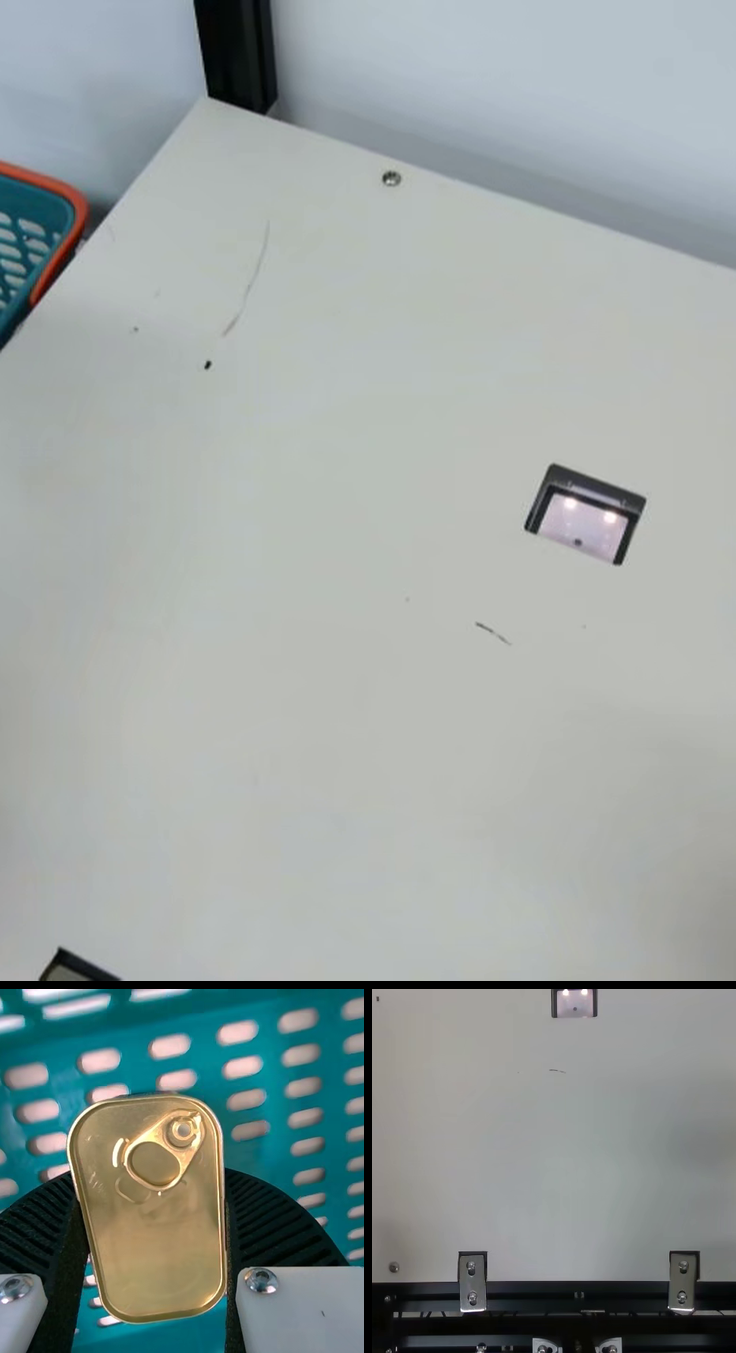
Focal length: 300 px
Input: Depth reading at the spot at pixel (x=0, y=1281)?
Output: About 7.0 cm
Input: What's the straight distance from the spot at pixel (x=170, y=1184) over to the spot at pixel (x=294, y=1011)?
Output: About 11.2 cm
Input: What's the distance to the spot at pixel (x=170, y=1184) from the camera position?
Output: About 10.8 cm
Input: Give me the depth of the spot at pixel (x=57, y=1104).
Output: About 15.0 cm
